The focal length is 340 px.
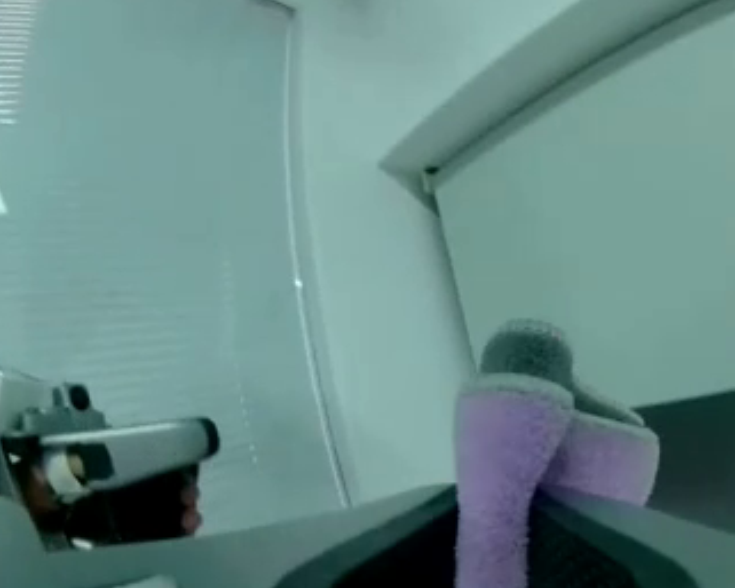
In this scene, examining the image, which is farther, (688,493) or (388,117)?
(388,117)

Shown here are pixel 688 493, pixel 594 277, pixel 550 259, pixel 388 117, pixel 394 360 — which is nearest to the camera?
pixel 688 493

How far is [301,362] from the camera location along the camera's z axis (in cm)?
78.7

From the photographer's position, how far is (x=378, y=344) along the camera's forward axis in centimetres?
86.4

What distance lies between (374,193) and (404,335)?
0.427 meters

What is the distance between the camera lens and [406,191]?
1.106 m

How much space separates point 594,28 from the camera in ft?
1.888

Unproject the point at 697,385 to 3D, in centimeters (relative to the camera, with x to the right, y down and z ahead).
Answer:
(61.8, 17.8, 44.6)

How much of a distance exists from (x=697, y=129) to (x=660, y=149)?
90 millimetres

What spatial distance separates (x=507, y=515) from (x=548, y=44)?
36.99 inches

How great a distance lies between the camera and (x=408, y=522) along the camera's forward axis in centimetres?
7.3

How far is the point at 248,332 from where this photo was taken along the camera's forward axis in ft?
2.484

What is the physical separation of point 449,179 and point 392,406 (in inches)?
27.40

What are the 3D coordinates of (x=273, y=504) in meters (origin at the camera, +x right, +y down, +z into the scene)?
(-0.208, 0.402, 0.648)

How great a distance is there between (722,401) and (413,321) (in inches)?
29.28

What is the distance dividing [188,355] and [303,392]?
0.240 meters

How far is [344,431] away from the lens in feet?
2.432

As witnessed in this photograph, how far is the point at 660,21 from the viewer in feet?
1.622

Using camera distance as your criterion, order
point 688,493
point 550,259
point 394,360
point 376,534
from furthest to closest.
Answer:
point 394,360
point 550,259
point 688,493
point 376,534

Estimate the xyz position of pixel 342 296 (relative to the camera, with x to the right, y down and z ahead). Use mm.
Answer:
(-60, 5, 861)

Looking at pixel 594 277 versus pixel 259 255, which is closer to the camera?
pixel 594 277

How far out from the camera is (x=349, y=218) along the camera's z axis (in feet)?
3.134

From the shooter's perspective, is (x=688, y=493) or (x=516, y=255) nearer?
(x=688, y=493)
